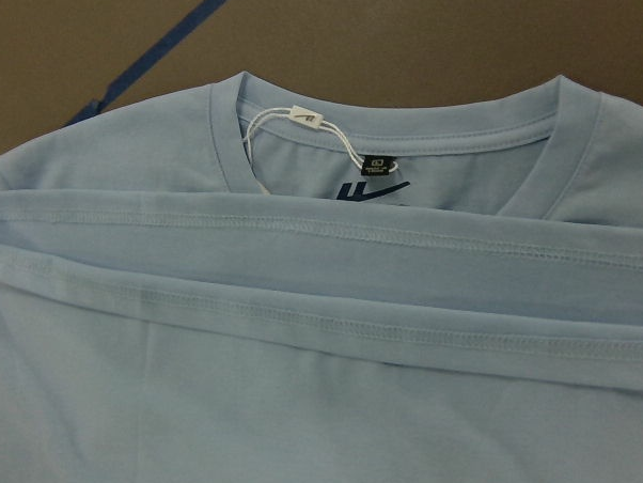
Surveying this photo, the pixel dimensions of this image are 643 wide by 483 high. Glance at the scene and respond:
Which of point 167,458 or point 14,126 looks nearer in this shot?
point 167,458

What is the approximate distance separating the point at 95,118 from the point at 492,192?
23.2cm

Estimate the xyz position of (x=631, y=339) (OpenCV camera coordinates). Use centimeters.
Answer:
(14.0, 4.4, 22.3)

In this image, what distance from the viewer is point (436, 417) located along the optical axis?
0.244 metres

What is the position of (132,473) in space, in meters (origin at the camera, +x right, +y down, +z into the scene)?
(-0.109, 0.134, 0.285)

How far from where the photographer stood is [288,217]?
0.871 feet

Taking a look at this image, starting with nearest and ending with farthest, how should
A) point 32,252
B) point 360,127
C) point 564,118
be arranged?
point 564,118 < point 360,127 < point 32,252

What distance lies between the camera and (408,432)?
9.71 inches

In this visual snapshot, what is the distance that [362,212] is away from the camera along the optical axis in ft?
0.837

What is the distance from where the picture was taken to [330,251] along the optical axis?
0.850 ft

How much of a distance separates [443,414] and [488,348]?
0.039 meters

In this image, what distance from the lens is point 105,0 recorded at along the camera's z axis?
29.8 cm

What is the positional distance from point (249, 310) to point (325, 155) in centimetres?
9.3

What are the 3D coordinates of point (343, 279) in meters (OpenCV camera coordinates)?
(0.011, 0.020, 0.258)

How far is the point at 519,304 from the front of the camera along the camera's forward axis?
0.775 feet

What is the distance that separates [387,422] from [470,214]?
0.368 ft

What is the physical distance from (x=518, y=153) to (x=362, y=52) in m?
0.095

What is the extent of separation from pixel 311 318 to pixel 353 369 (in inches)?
1.32

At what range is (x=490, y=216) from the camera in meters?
0.240

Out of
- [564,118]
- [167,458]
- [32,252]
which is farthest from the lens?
[32,252]

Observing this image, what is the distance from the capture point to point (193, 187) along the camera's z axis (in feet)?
0.920

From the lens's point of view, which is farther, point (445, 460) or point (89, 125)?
point (89, 125)

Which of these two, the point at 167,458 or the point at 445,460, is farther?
the point at 167,458
